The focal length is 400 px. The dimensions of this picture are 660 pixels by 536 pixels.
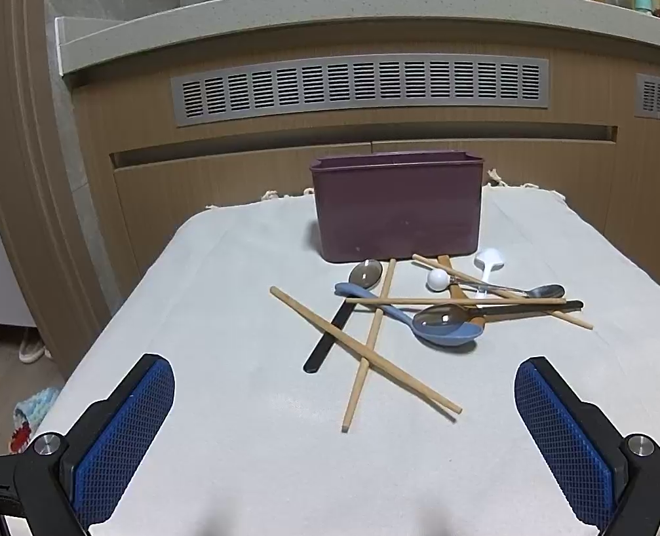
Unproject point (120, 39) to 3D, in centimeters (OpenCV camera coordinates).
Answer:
(-32.6, -34.2, 48.5)

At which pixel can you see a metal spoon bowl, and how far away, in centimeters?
(366, 274), 41.2 centimeters

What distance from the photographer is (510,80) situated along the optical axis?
523 millimetres

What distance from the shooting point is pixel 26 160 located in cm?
47.3

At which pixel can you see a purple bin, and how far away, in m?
(398, 206), 0.414 m

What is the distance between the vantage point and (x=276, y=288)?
406 mm

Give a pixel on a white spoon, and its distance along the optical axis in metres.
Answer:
[491,261], 0.412 metres

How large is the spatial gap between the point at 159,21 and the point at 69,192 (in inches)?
12.26

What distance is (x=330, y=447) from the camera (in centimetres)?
23.9

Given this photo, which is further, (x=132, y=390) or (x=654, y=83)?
(x=654, y=83)

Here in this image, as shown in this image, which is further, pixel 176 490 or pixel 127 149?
pixel 127 149

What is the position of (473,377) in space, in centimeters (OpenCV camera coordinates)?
(10.5, 8.2, 27.9)

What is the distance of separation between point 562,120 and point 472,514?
23.57 inches

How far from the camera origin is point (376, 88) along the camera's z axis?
0.543 m

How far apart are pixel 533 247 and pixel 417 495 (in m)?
0.346

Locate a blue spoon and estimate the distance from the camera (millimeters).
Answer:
(447, 332), 310 millimeters

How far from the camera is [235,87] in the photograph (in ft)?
1.798

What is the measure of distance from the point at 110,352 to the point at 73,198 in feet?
1.292

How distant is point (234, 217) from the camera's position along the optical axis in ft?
1.956

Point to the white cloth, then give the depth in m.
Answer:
[276,450], 0.239 m

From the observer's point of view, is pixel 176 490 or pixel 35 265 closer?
pixel 176 490

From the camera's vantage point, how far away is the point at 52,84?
1.602 feet
